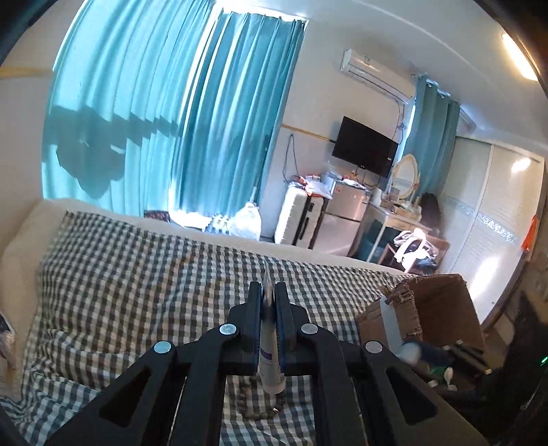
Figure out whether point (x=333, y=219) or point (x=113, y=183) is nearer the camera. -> Point (x=113, y=183)
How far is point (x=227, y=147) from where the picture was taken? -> Roughly 1.97 m
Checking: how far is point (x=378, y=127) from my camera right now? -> Roughly 1.82 m
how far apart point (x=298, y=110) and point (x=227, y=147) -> Roughly 0.79 m
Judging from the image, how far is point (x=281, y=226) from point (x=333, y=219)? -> Roughly 0.49 m
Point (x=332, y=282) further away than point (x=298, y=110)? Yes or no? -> No
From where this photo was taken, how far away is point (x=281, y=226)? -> Roughly 1.99 m
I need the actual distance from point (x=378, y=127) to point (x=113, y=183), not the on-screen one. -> Roughly 2.38 m
